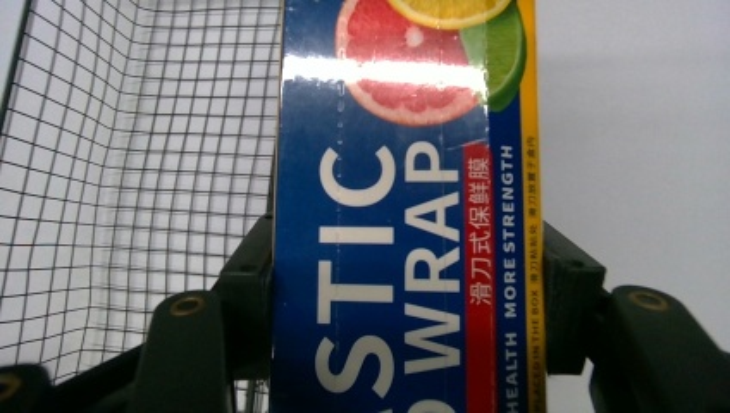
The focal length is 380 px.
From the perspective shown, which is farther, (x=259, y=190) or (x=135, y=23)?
(x=135, y=23)

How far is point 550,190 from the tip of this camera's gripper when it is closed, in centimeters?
14.7

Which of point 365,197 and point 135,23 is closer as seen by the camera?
point 365,197

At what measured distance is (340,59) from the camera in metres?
0.08

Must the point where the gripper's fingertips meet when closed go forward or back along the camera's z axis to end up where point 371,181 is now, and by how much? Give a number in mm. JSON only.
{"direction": "back", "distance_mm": 39}

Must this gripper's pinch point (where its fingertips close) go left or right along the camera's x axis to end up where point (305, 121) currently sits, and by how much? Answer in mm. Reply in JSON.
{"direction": "left", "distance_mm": 21}

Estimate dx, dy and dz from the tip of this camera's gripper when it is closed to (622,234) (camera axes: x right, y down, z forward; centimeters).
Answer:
(13.7, 1.0, 9.8)

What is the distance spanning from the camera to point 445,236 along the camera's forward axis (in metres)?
0.07

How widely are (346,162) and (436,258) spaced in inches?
1.01

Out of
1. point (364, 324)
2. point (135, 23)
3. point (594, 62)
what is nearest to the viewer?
point (364, 324)

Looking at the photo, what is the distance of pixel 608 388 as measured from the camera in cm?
6.5

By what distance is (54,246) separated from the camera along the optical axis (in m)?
0.25

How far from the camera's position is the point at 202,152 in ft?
0.82

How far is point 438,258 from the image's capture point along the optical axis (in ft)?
0.23

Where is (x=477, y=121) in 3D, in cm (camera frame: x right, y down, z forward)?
(2.2, -1.7, 7.3)

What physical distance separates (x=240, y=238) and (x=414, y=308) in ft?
0.62

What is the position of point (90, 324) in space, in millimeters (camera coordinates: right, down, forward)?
(-179, 77, 242)

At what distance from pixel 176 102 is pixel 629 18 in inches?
11.71

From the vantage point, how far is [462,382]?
2.71 inches

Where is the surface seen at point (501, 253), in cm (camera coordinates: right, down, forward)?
(2.6, 0.9, 7.1)

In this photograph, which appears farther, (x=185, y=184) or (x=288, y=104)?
(x=185, y=184)

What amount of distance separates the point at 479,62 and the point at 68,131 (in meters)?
0.31

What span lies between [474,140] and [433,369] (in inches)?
1.74

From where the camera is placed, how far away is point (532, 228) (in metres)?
0.07

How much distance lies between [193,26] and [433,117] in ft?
0.86

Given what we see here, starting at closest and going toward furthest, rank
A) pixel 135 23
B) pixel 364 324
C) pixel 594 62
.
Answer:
pixel 364 324 → pixel 594 62 → pixel 135 23

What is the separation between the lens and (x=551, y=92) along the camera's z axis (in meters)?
0.23
